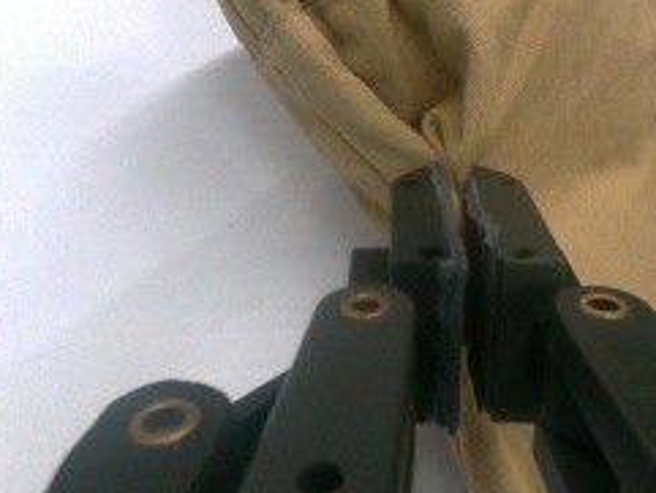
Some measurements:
Prompt: Which is farther away in this picture, point <238, 186> or point <175, 371>? Format: JSON
Response: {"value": "point <238, 186>"}

Prompt: The tan cloth near <651, 181> is how far from the camera in inches? Format: JSON
Response: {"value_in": 6}

Prompt: How far away from the viewer does point <148, 83> sit in inches? Format: JSON
Response: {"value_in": 6}

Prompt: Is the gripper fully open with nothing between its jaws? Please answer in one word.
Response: No

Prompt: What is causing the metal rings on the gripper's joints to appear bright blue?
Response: The metal rings on the gripper's joints are not bright blue; they are a brassy, bronze-like colour.

Prompt: Estimate how far from the lens point <23, 241> is. Measure in inches. Format: JSON
Response: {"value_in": 5}

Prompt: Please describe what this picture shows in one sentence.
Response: A dark robotic gripper is pinching a piece of tan fabric above a plain white surface.

